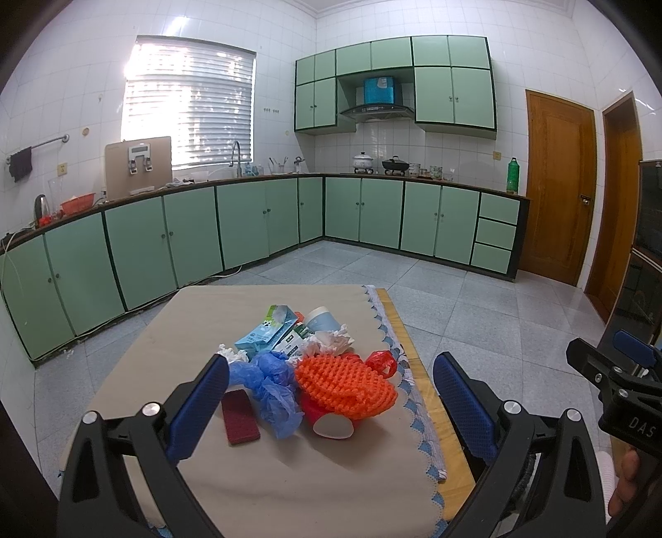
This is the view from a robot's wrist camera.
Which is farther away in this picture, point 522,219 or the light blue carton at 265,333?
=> point 522,219
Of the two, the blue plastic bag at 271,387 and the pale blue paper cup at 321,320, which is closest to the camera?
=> the blue plastic bag
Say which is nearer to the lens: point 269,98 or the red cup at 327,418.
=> the red cup at 327,418
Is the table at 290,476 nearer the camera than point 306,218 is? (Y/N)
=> Y
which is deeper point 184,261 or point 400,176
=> point 400,176
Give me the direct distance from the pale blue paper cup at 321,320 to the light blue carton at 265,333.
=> 10 cm
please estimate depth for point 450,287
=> 176 cm
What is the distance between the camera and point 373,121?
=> 252 cm
